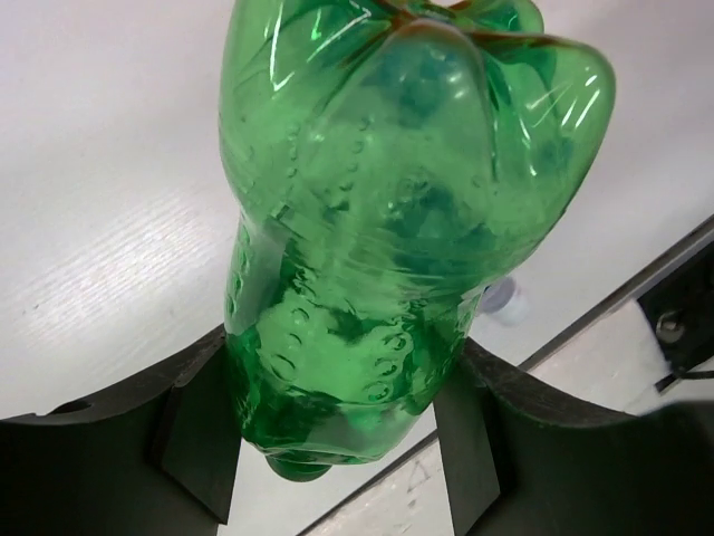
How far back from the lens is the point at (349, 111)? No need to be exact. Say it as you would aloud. seven centimetres
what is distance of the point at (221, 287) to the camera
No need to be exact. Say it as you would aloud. thirty centimetres
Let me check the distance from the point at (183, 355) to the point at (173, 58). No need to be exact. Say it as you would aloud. twenty-six centimetres
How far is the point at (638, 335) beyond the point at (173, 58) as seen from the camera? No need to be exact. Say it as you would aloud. eleven centimetres
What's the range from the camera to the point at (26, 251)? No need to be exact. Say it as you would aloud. twenty-seven centimetres
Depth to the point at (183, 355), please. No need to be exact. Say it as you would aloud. eleven centimetres
